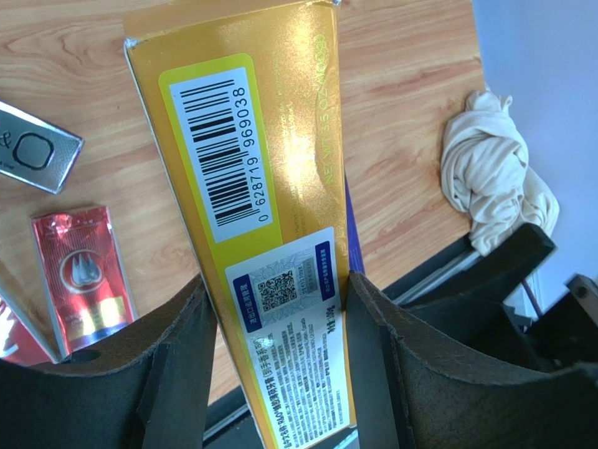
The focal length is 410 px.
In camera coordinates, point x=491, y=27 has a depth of 655 mm.
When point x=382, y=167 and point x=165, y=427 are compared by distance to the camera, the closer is point x=165, y=427.
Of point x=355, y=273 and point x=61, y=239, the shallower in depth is point x=355, y=273.
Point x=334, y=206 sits 115 mm from the camera.
